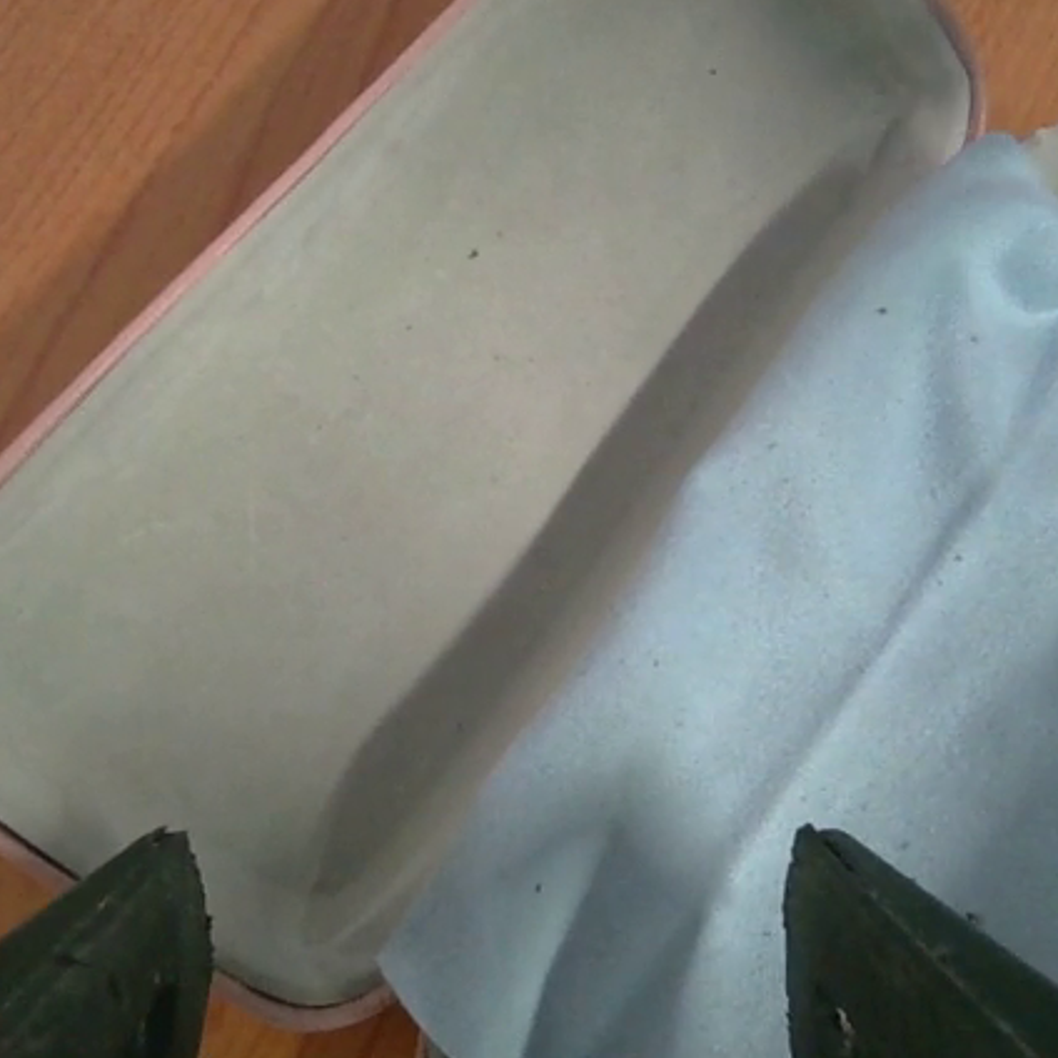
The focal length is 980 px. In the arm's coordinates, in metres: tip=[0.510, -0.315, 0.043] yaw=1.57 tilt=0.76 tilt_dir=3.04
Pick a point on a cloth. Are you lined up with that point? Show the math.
Cloth: pixel (954, 607)
Spot straight below the gripper: (485, 891)
Error right in the image ≈ 0.057 m
Error up in the image ≈ 0.032 m
Image right, in the arm's axes = (cos(yaw), sin(yaw)) = (cos(1.57), sin(1.57)) = (0.001, 1.000)
Image up, in the arm's axes = (-sin(yaw), cos(yaw)) = (-1.000, 0.001)
Move = error right × image right + error up × image up = 0.057 × (0.001, 1.000) + 0.032 × (-1.000, 0.001) = (-0.032, 0.057) m
Target = tip + move = (0.510, -0.315) + (-0.032, 0.057) = (0.478, -0.258) m
Distance to move = √((-0.032)² + 0.057²) = 0.065 m
Lined up (within 0.02 m)? 0.065 ≥ 0.02, so no
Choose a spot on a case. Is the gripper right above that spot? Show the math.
Case: pixel (255, 602)
Spot straight below the gripper: (485, 891)
Error right in the image ≈ -0.029 m
Error up in the image ≈ 0.036 m
Image right, in the arm's axes = (cos(yaw), sin(yaw)) = (cos(1.57), sin(1.57)) = (0.001, 1.000)
Image up, in the arm's axes = (-sin(yaw), cos(yaw)) = (-1.000, 0.001)
Move = error right × image right + error up × image up = -0.029 × (0.001, 1.000) + 0.036 × (-1.000, 0.001) = (-0.036, -0.029) m
Target = tip + move = (0.510, -0.315) + (-0.036, -0.029) = (0.474, -0.344) m
Distance to move = √((-0.036)² + (-0.029)²) = 0.046 m
Lined up (within 0.02 m)? 0.046 ≥ 0.02, so no
